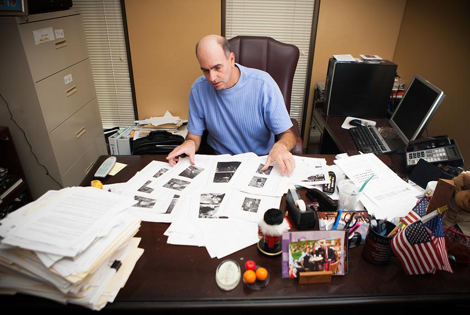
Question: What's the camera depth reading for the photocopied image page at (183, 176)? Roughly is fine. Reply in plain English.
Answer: The photocopied image page at (183, 176) appears at a camera distance of 144 centimeters.

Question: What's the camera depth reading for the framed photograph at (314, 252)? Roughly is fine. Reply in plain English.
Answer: The framed photograph at (314, 252) appears at a camera distance of 104 centimeters.

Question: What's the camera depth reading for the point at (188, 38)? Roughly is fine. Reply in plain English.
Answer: The point at (188, 38) appears at a camera distance of 269 centimeters.

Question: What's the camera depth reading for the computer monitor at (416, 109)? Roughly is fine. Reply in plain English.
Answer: The computer monitor at (416, 109) appears at a camera distance of 176 centimeters.

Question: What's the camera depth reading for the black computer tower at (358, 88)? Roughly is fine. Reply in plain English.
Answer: The black computer tower at (358, 88) appears at a camera distance of 222 centimeters.

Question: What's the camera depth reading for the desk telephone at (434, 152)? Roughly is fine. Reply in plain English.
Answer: The desk telephone at (434, 152) appears at a camera distance of 148 centimeters.

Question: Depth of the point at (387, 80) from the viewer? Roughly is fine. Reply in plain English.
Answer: The point at (387, 80) lies at roughly 218 centimeters from the camera.

